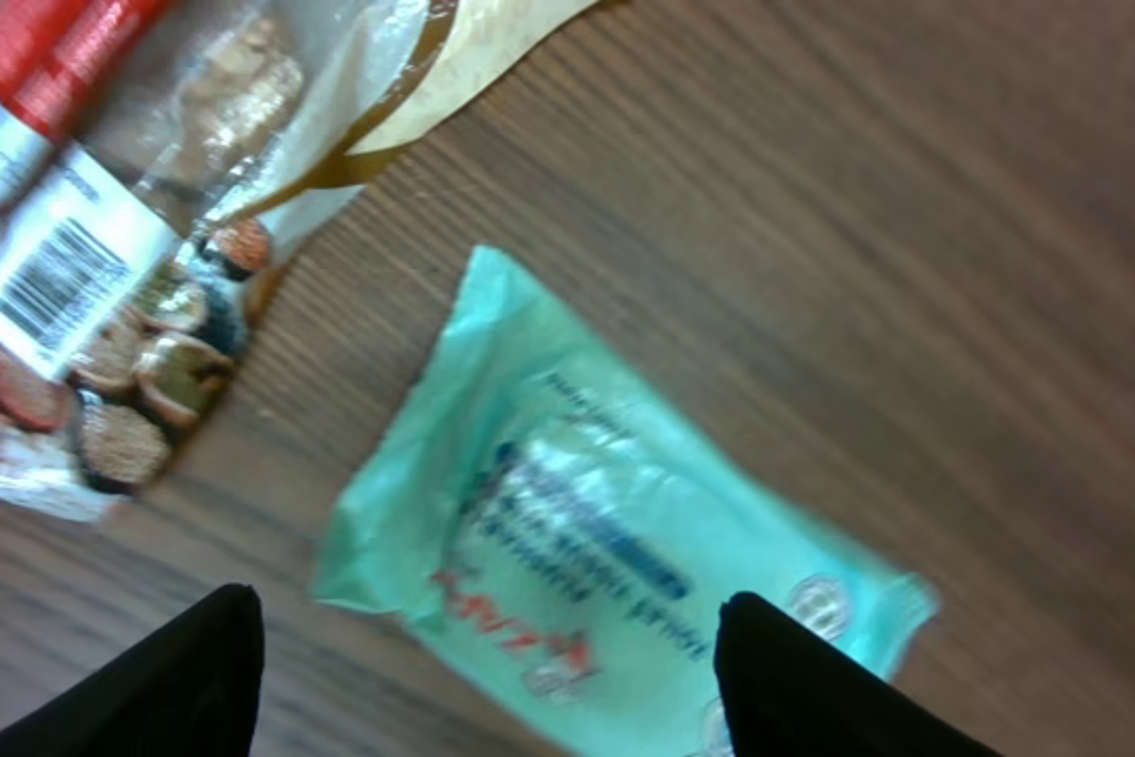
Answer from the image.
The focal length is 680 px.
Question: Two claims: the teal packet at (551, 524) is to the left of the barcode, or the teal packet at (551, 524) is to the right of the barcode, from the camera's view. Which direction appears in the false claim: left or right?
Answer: left

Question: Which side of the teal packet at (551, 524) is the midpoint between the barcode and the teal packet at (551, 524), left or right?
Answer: left

